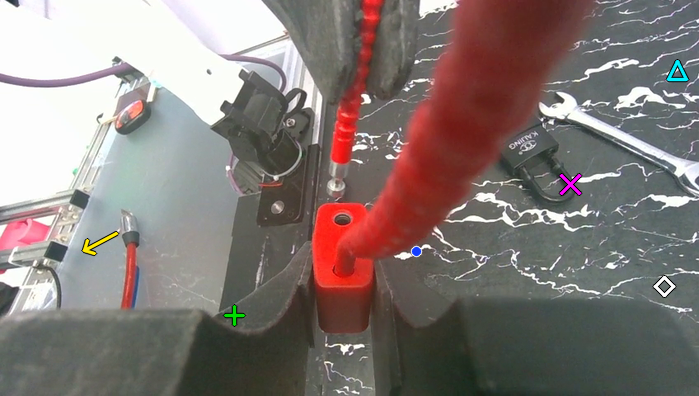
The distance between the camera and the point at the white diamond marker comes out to three hundred millimetres.
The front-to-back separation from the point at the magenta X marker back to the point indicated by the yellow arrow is two hundred sixty-seven millimetres.
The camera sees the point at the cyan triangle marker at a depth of three hundred eighty millimetres.
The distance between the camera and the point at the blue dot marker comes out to three hundred ninety-eight millimetres.
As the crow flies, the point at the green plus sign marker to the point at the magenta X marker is three hundred eighty-one millimetres.
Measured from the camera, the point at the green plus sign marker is seventy-three millimetres away.
